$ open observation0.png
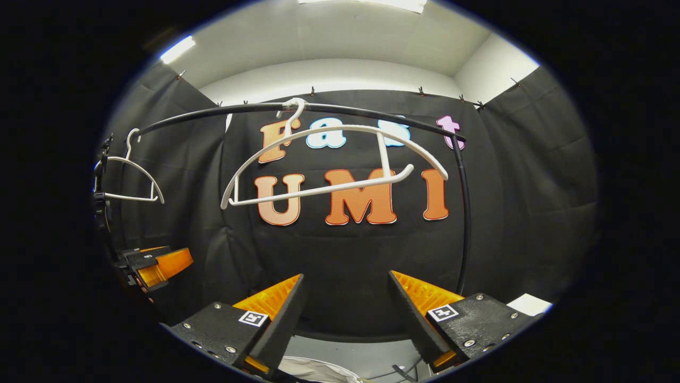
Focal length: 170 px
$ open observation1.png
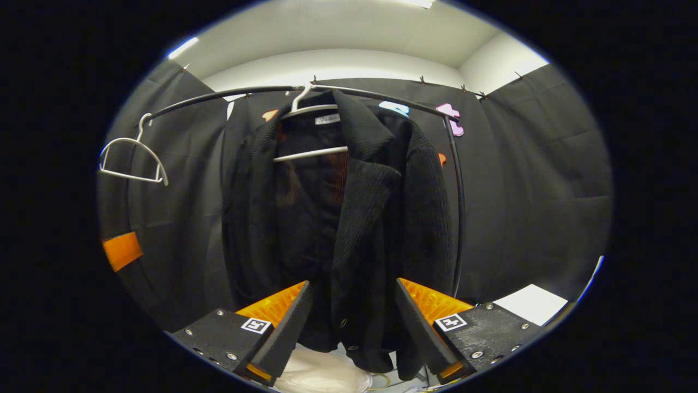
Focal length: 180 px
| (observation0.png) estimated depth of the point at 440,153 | 33.8 inches |
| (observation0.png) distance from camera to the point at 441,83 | 50.1 inches |
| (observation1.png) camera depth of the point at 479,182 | 33.7 inches |
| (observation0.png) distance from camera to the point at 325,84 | 45.0 inches |
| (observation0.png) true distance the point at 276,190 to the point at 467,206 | 37.0 inches |
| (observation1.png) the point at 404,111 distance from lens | 35.4 inches |
